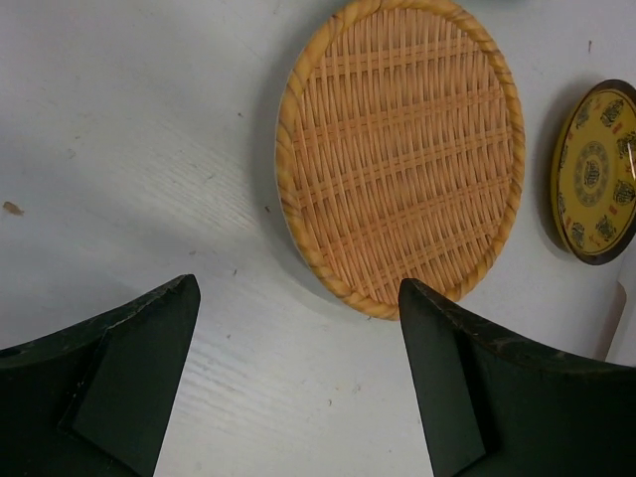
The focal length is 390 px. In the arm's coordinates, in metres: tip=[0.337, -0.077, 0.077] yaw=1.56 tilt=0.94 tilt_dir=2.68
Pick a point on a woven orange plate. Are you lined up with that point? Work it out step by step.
Woven orange plate: at (402, 159)
Where the gripper would land if lowered straight down: (243, 268)
Offset right in the image: about 0.089 m
Offset up in the image: about 0.059 m
Image right, in the arm's axes = (cos(yaw), sin(yaw)) = (cos(1.56), sin(1.56)) = (0.011, 1.000)
Image up, in the arm's axes = (-sin(yaw), cos(yaw)) = (-1.000, 0.011)
Move = offset right * image right + offset up * image up = 0.089 * (0.011, 1.000) + 0.059 * (-1.000, 0.011) = (-0.058, 0.090) m
Target = tip + move = (0.337, -0.077) + (-0.058, 0.090) = (0.279, 0.013) m
Distance to move = sqrt((-0.058)^2 + 0.090^2) = 0.107 m
Lined up (within 0.02 m)? 0.107 >= 0.02, so no
